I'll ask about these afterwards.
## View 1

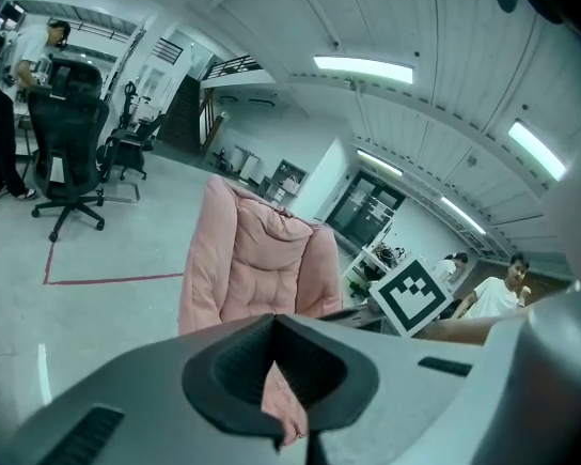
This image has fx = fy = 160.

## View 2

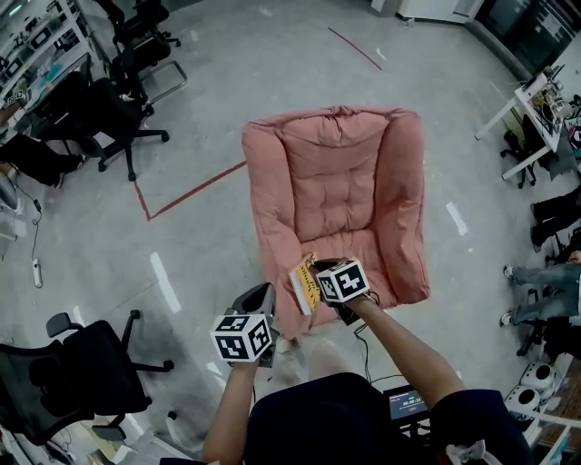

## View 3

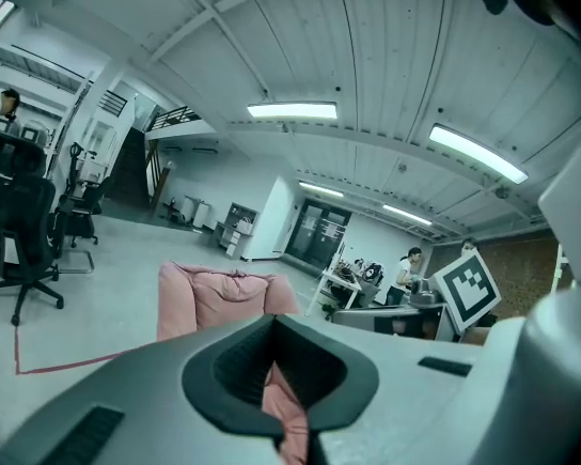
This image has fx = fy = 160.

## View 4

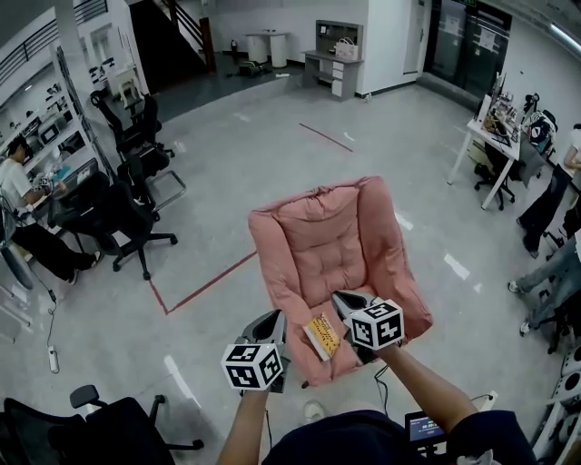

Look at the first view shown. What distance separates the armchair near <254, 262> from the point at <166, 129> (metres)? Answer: 4.60 metres
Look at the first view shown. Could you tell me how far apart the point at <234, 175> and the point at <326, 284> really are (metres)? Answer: 3.93 metres
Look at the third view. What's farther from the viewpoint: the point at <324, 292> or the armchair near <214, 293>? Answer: the point at <324, 292>
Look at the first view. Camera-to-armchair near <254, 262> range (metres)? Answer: 0.55 metres
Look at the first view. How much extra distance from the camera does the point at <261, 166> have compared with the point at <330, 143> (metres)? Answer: 0.75 metres
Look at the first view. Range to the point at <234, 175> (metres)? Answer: 3.85 metres
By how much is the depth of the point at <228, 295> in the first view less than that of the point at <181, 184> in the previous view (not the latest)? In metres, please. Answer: 3.88 metres
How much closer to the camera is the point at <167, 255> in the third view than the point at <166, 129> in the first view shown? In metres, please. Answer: 0.75 metres
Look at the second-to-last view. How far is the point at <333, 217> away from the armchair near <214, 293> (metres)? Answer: 4.78 metres
